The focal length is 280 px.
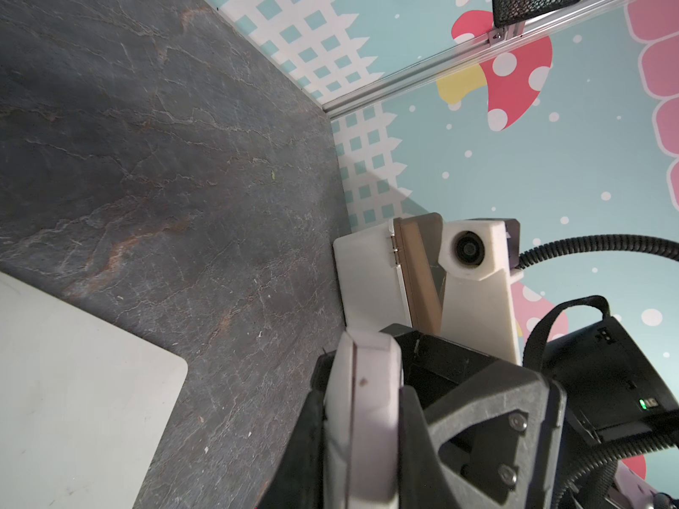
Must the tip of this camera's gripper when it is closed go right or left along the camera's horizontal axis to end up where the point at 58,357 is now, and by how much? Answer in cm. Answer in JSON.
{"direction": "left", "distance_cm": 16.8}

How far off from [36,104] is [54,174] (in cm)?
4.4

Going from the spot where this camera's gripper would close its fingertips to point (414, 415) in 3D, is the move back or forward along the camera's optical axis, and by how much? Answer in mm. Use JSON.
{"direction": "back", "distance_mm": 17}

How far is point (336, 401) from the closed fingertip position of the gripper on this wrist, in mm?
22

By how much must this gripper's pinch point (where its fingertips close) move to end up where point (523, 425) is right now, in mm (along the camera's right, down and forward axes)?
(72, 20, 22)

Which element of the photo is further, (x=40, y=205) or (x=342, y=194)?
(x=342, y=194)

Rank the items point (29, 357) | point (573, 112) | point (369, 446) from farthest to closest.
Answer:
point (573, 112), point (29, 357), point (369, 446)

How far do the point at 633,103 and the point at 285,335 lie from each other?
2.450 ft

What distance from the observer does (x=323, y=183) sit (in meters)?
0.602

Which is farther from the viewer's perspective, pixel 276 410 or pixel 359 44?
pixel 359 44

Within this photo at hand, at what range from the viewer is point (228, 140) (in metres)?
0.363

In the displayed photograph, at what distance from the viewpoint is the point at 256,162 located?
407 mm

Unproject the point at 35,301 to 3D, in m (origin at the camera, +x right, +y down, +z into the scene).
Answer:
(-0.172, 0.025, 0.173)

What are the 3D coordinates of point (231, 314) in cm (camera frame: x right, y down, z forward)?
(-11.5, 6.0, 31.7)

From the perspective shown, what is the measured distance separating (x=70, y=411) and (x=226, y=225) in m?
0.196

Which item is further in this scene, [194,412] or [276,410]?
[276,410]

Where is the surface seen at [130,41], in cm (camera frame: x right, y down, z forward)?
(-19.1, -18.3, 26.8)

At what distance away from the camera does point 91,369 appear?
0.622 ft

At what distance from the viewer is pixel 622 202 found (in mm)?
519

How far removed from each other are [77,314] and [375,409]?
20.7 centimetres

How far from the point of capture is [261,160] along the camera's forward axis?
16.44 inches

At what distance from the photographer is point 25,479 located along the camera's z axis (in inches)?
6.46

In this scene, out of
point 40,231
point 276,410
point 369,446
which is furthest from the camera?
point 276,410

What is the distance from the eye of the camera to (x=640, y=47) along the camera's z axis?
1.640ft

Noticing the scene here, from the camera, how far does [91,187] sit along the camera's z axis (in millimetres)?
219

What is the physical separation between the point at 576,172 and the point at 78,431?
0.779m

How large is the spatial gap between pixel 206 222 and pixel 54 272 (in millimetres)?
130
